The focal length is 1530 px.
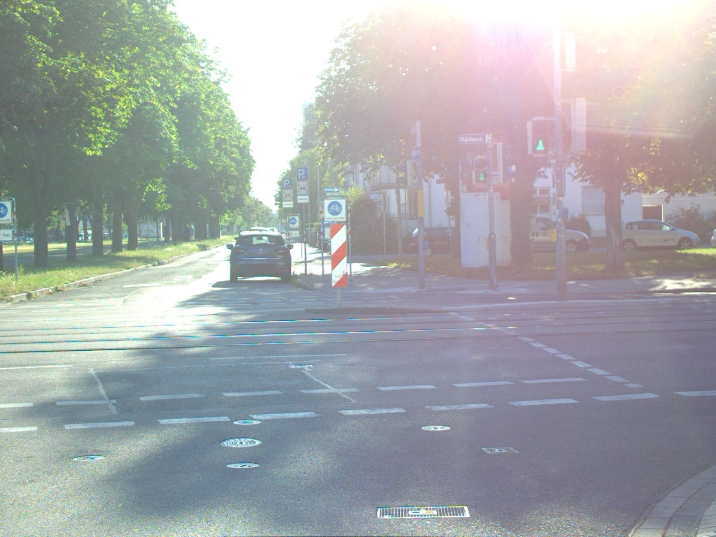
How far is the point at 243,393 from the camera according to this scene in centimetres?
1344

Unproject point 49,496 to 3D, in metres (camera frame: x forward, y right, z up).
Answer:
(8.82, -1.78, -1.30)

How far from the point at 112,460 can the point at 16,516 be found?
76.0 inches

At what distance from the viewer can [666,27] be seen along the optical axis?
31.7 metres

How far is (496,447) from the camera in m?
10.4

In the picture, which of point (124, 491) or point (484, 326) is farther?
point (484, 326)

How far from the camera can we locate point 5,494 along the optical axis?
29.0 ft

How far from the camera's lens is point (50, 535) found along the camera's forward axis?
25.3 feet

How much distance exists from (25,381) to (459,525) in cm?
764

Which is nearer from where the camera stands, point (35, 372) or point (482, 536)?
point (482, 536)

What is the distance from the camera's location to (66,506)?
27.7ft

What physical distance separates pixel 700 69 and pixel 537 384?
26207 millimetres

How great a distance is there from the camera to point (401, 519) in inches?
321

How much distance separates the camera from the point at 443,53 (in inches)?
1692

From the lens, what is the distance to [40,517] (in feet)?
26.9

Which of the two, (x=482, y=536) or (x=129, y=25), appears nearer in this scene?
(x=482, y=536)

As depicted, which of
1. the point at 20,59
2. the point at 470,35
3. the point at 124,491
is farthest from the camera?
the point at 470,35

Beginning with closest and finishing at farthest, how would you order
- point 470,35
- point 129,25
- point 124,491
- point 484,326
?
point 124,491 < point 484,326 < point 470,35 < point 129,25

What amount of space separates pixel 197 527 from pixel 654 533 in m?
2.32

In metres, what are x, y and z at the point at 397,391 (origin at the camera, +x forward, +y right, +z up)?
(13.47, 0.34, -1.07)

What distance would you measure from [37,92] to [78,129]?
21.7 ft

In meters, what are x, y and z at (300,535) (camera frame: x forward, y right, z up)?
(7.68, -0.29, -1.33)

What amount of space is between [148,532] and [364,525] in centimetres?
110
